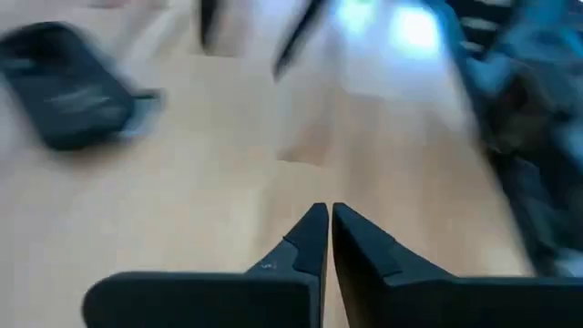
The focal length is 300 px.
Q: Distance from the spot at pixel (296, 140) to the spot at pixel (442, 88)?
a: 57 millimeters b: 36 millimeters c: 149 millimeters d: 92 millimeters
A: c
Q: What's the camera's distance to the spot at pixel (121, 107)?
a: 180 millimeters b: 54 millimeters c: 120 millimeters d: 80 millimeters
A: a
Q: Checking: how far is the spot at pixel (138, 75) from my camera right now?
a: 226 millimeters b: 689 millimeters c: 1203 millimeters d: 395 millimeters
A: a
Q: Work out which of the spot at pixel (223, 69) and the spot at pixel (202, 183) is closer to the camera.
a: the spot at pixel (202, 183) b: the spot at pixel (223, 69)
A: a
